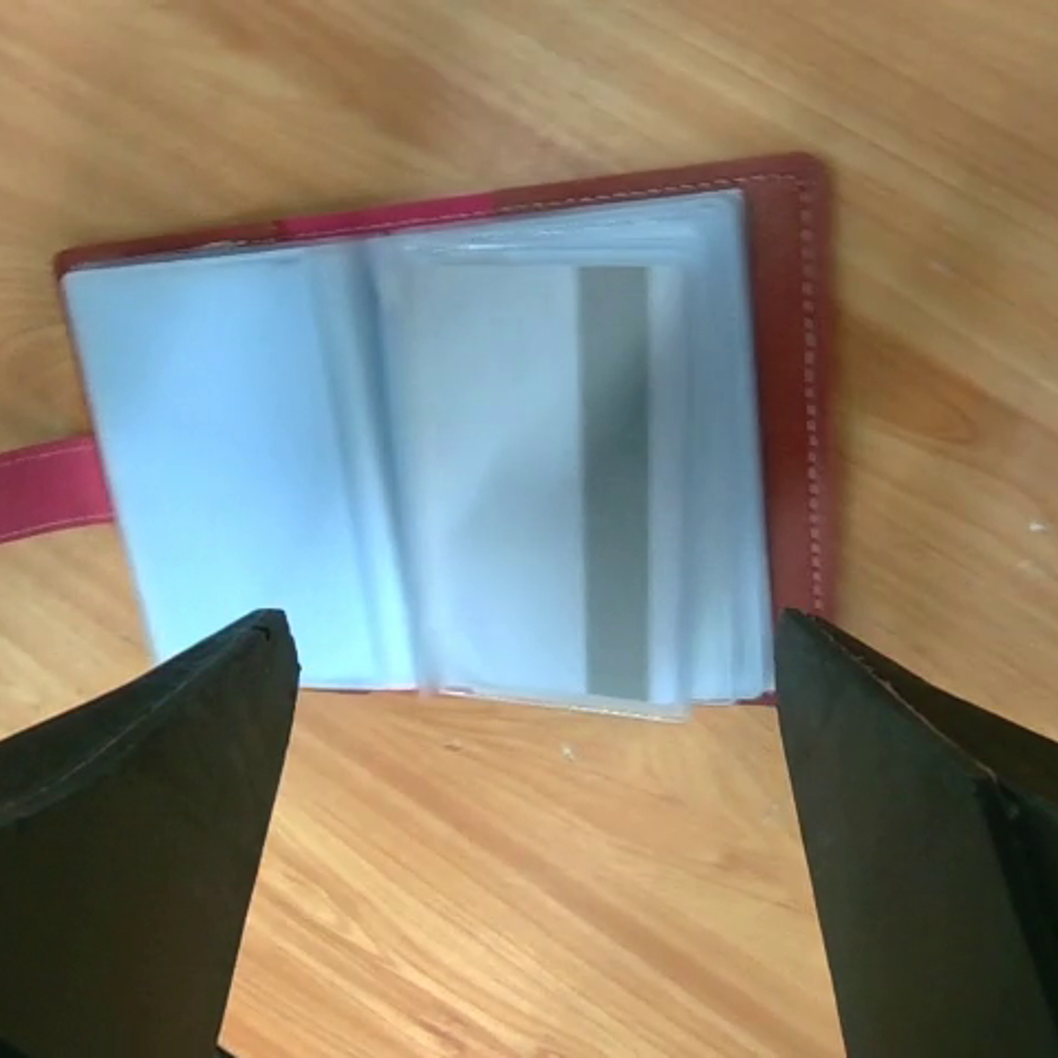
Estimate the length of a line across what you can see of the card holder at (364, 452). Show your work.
True span ≈ 9.9 cm
Edge pixels: (337, 215), (354, 689)
Apparent span = √((354 − 337)² + (689 − 215)²) = 474 px
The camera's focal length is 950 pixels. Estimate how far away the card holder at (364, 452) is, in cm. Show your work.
Distance = focal length × true span ÷ apparent span = 950 × 9.9 ÷ 474 = 19.8 cm
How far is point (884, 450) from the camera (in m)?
0.172
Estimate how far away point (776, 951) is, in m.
0.216
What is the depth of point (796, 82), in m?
0.155
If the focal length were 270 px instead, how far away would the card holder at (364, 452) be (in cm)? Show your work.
Distance = focal length × true span ÷ apparent span = 270 × 9.9 ÷ 474 = 5.6 cm
